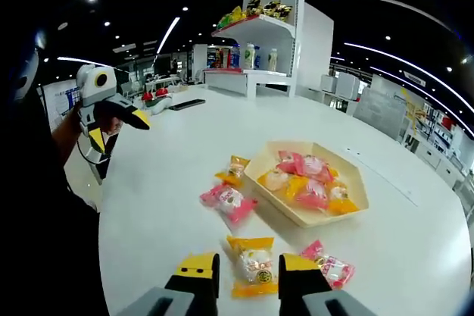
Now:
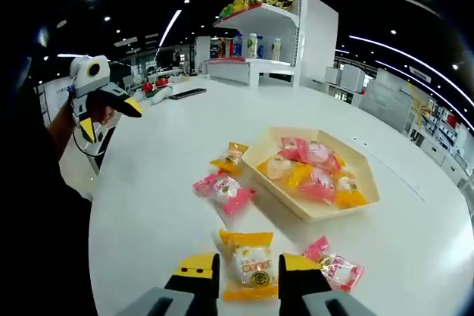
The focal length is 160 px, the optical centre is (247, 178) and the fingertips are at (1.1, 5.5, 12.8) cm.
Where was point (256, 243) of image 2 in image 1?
[259, 246]
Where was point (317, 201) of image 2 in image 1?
[312, 210]
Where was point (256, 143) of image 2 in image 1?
[255, 156]
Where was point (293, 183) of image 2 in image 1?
[290, 194]
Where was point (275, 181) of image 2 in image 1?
[274, 192]
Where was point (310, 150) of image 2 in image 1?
[306, 163]
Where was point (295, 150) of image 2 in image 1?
[292, 163]
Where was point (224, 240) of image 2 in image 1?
[231, 244]
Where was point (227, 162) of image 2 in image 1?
[230, 175]
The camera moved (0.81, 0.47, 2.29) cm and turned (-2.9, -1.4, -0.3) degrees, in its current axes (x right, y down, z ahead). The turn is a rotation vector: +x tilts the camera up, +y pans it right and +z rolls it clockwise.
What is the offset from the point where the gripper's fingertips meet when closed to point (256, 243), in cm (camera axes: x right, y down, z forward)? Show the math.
Same point in image 1: (259, 246)
Lens distortion: small
With the camera's turn undone = (259, 246) rotated by (2.9, 1.4, 0.3) degrees = (262, 237)
Parallax in x = 262 − 256 = 6 px, too small to triangulate
Depth by eye ≈ 13.4 cm
Right of the camera ≈ 0.8 cm
Down from the camera ≈ 5.8 cm
From the fingertips = (right, down, depth) − fingertips = (0.8, 5.8, 13.4) − (1.1, 5.5, 12.8) = (-0.3, 0.3, 0.6) cm
Would the fingertips close on that exact spot? maybe
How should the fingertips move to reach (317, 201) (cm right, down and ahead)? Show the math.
Same point in image 1: (312, 210)
Lens distortion: small
With the camera's turn undone = (312, 210) rotated by (2.9, 1.4, 0.3) degrees = (316, 202)
Parallax in x = 316 − 317 = -1 px, too small to triangulate
Depth by eye ≈ 18.4 cm
Right of the camera ≈ 8.7 cm
Down from the camera ≈ 2.9 cm
From the fingertips = (right, down, depth) − fingertips = (8.7, 2.9, 18.4) − (1.1, 5.5, 12.8) = (7.6, -2.6, 5.6) cm
Would the fingertips close on that exact spot? no
